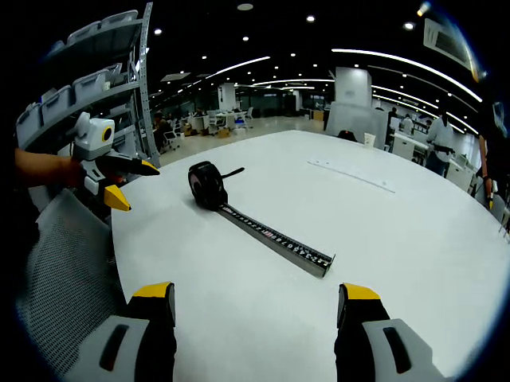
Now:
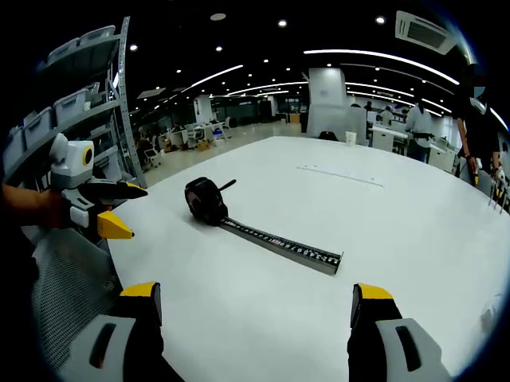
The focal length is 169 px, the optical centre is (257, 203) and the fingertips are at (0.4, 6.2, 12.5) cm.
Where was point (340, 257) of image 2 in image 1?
[331, 260]
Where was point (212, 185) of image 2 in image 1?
[214, 169]
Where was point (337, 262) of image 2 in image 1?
[327, 264]
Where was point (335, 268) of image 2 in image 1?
[324, 271]
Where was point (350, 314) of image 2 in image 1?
[336, 315]
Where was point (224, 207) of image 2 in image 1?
[224, 193]
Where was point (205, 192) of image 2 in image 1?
[206, 176]
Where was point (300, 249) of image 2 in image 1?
[291, 245]
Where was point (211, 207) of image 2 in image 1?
[211, 192]
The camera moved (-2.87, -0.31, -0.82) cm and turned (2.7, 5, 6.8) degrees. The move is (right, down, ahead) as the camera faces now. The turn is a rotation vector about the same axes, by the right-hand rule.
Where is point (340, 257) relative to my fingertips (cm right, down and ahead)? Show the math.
In image 1: (331, 260)
Lens distortion: too large to triangulate
Depth by eye ≈ 20.7 cm
Right of the camera ≈ 11.6 cm
Down from the camera ≈ 7.5 cm
From the fingertips = (right, down, depth) − fingertips = (11.6, 7.5, 20.7) − (0.4, 6.2, 12.5) = (11.2, 1.3, 8.2) cm
If I closed now, would that point be between the fingertips? no
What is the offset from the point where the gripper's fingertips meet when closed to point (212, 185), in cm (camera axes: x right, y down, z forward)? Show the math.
In image 1: (214, 169)
Lens distortion: small
Corrected for the turn = (214, 169) rotated by (-2.7, -5, -6.8) degrees = (195, 183)
Disparity in x = 195 − 212 = -17 px
Pixels from centre = 195 − 257 = -62 px
Depth = (focal length × move right − pixels from centre × move ahead) ÷ disparity = (169 × (-2.87) − (-62) × (-0.82)) ÷ (-17) = (-485.03 − 50.84) ÷ (-17) = -535.87 ÷ (-17) = 31.5 cm
Right of the camera ≈ -8.7 cm
Down from the camera ≈ -3.6 cm
From the fingertips = (right, down, depth) − fingertips = (-8.7, -3.6, 31.5) − (0.4, 6.2, 12.5) = (-9.1, -9.8, 19.0) cm
If I closed now, would that point be between the fingertips? no
